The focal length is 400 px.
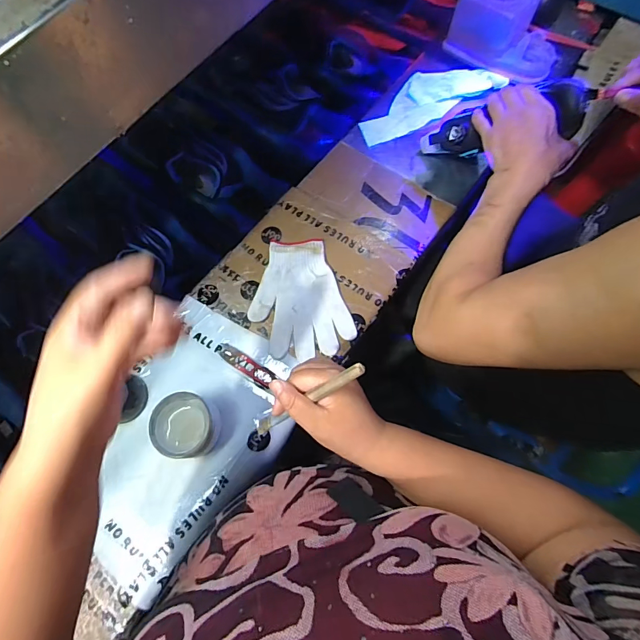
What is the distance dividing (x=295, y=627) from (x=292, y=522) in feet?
0.46

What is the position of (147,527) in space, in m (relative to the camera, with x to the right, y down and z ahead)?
(-0.226, 0.270, 0.515)

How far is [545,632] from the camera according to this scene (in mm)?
213

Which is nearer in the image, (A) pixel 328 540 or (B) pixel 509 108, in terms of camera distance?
(A) pixel 328 540

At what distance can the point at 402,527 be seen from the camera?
0.976 ft

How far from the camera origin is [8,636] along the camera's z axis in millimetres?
240

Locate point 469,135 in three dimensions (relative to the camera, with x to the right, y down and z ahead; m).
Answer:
(0.220, -0.274, 0.596)

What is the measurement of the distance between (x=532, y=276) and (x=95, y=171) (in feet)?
2.56

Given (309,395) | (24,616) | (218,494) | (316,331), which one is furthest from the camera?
(316,331)

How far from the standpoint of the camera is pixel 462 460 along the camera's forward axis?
390mm

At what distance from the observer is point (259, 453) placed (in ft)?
1.79

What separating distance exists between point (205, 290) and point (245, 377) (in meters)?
0.16

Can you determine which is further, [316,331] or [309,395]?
[316,331]

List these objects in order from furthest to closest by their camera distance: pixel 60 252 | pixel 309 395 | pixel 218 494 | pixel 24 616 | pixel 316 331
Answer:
pixel 60 252 > pixel 316 331 > pixel 218 494 > pixel 309 395 > pixel 24 616

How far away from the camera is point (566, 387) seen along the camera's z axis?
1.740 feet

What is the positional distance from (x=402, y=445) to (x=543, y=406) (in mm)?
340

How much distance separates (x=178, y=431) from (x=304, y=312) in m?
0.24

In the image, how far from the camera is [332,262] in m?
0.63

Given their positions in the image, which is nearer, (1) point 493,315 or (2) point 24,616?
(2) point 24,616

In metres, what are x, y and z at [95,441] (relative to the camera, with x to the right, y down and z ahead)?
(-0.158, 0.085, 0.274)

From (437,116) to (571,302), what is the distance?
0.52m

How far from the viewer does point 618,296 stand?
33.2 cm

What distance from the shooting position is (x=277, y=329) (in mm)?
599
